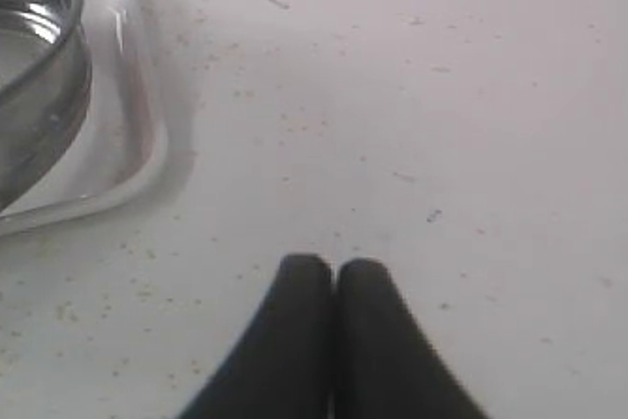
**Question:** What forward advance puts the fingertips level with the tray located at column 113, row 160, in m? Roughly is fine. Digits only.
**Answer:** 0.25

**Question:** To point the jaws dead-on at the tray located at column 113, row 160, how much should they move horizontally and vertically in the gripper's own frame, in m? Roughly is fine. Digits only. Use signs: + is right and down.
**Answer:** (-0.09, 0.10)

